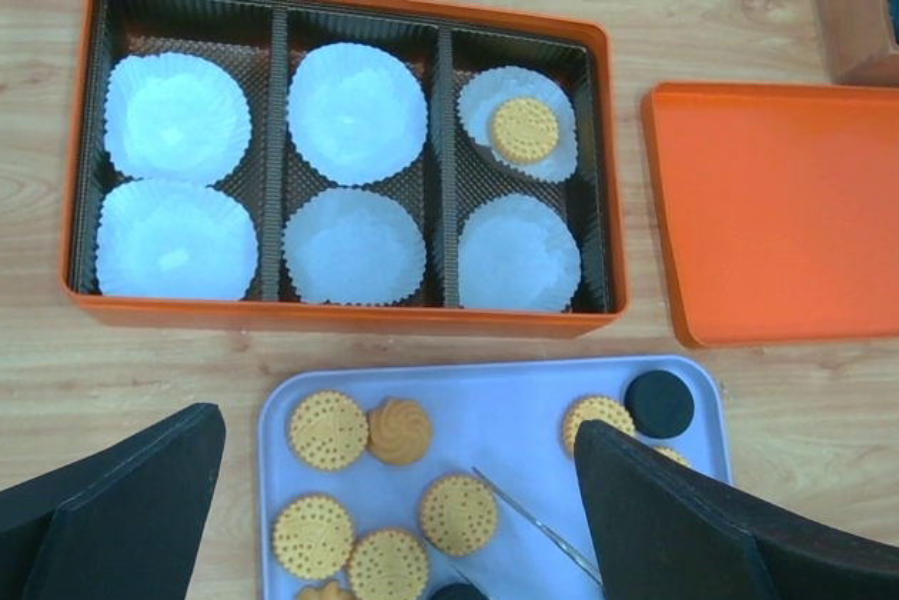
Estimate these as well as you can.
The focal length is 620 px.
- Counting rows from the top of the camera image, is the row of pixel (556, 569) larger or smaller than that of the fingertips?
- larger
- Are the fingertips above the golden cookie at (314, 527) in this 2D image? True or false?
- true
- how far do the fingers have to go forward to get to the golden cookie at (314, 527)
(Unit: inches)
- around 2.6 inches
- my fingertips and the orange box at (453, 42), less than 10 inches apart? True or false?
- false
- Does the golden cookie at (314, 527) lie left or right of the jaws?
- left
